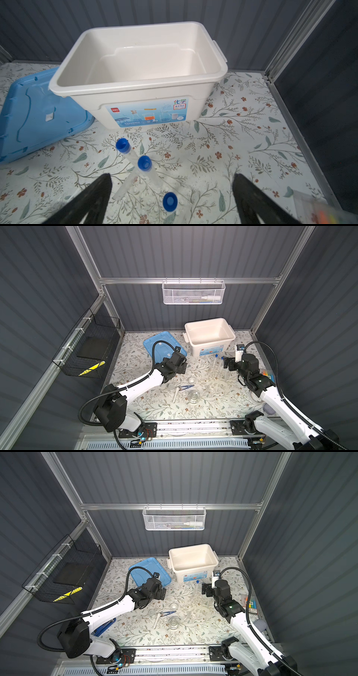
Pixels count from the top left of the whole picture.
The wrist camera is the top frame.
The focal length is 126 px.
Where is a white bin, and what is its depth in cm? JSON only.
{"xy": [135, 97], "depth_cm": 24.0}
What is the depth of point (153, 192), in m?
0.27
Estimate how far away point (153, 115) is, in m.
0.31
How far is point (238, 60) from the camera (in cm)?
51.1
